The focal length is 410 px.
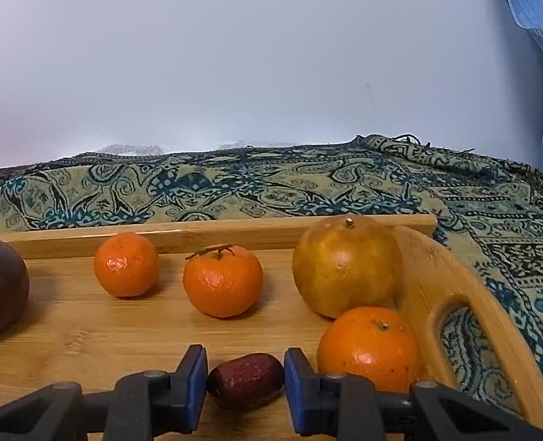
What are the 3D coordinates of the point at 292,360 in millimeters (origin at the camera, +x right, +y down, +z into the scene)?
(7, 43, 124)

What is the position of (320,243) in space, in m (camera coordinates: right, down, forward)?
(0.022, 0.010, 0.187)

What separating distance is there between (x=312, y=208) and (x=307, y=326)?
0.142m

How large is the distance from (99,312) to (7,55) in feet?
1.674

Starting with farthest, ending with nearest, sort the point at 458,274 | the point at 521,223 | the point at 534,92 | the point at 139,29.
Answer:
the point at 534,92, the point at 139,29, the point at 521,223, the point at 458,274

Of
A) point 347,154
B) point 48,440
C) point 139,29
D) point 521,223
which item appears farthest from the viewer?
point 139,29

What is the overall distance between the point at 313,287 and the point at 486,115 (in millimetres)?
516

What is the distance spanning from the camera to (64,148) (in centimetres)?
56.5

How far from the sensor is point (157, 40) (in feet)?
1.651

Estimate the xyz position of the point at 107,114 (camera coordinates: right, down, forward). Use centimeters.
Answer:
(-23.1, -15.5, 54.6)

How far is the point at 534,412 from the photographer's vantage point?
4.46 inches

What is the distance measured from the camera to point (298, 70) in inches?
20.76

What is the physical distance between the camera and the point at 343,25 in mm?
500

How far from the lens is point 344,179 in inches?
14.98

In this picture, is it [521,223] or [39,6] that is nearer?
[521,223]

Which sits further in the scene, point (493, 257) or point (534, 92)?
point (534, 92)

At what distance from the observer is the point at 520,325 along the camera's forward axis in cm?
19.7

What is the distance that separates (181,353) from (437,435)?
5.54 inches

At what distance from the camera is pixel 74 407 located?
0.247 ft

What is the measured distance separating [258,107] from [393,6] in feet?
0.766

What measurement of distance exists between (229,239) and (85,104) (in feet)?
1.361

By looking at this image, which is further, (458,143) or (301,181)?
(458,143)

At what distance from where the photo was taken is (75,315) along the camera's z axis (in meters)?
0.204
